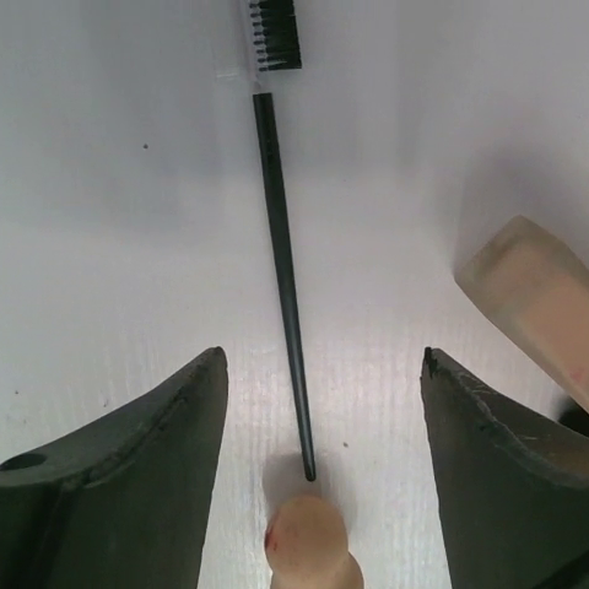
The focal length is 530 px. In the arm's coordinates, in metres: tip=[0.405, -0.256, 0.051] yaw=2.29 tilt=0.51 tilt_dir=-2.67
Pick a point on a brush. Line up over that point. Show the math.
Brush: at (274, 52)
Where the gripper would land: (310, 306)
Gap right in the image ≈ -0.009 m
Gap up in the image ≈ 0.081 m
Image right, in the arm's axes = (cos(yaw), sin(yaw)) = (cos(2.29), sin(2.29)) = (-0.659, 0.752)
Image up, in the arm's axes = (-sin(yaw), cos(yaw)) = (-0.752, -0.659)
Move = gap right × image right + gap up × image up = -0.009 × (-0.659, 0.752) + 0.081 × (-0.752, -0.659) = (-0.055, -0.060) m
Goal = tip + move = (0.405, -0.256) + (-0.055, -0.060) = (0.350, -0.316) m
Length of the move = √((-0.055)² + (-0.060)²) = 0.081 m
Lined up to begin with (within 0.02 m)? 0.081 ≥ 0.02, so no
